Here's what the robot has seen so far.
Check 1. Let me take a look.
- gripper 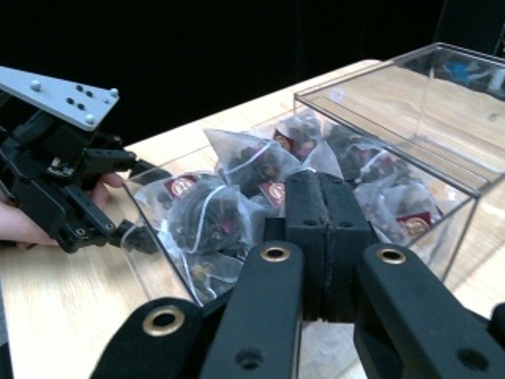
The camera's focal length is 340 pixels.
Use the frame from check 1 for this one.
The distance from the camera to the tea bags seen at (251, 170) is 210 mm.
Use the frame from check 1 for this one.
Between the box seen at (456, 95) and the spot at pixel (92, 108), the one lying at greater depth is the box seen at (456, 95).
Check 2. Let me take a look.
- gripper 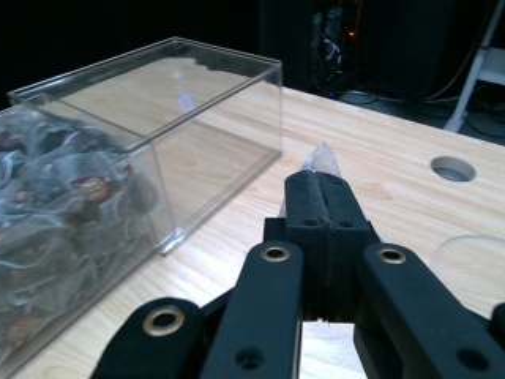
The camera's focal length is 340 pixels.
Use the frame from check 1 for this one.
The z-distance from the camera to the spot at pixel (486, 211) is 183 mm.
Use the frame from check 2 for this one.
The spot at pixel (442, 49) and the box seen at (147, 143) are 1497 mm apart.
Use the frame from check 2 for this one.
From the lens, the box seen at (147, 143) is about 242 mm away.
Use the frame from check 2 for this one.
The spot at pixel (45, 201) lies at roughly 226 mm from the camera.
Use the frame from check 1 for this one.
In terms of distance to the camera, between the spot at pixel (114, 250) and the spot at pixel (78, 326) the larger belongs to the spot at pixel (114, 250).
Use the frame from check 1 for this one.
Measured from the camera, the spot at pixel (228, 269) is 197 mm away.
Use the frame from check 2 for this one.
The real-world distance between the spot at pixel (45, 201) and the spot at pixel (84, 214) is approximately 23 mm.
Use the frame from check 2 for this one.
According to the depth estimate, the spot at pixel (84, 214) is 235 mm from the camera.
